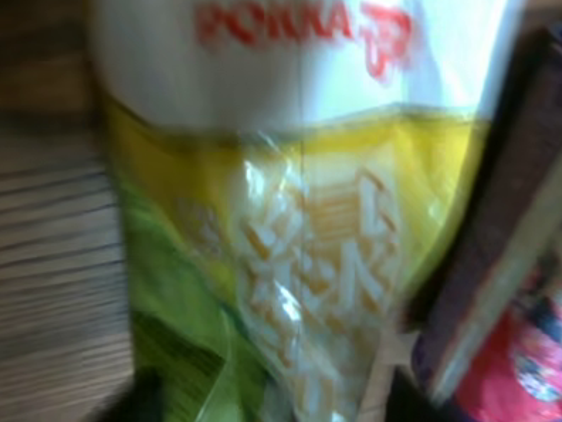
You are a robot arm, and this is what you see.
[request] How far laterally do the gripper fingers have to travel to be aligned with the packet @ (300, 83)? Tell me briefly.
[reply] The side offset from the fingertips to the packet @ (300, 83) works out to 0.005 m right.
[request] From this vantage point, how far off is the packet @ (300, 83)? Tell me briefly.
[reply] In this image, the depth of the packet @ (300, 83) is roughly 0.049 m.
